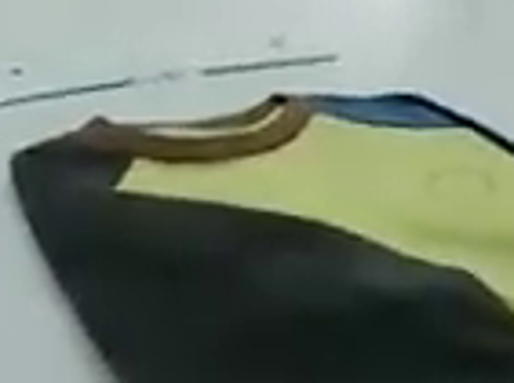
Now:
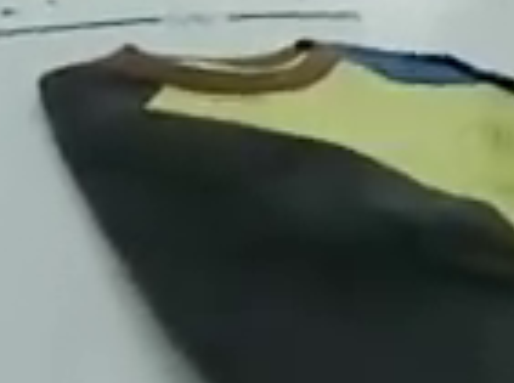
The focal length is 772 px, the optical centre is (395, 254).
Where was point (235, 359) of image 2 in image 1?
out of view
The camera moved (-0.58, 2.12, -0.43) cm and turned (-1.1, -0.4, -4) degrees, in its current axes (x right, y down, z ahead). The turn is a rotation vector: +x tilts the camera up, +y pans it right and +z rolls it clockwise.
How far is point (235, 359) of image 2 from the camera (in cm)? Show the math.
Same point in image 1: out of view, so can't triangulate
Estimated depth ≈ 21.8 cm
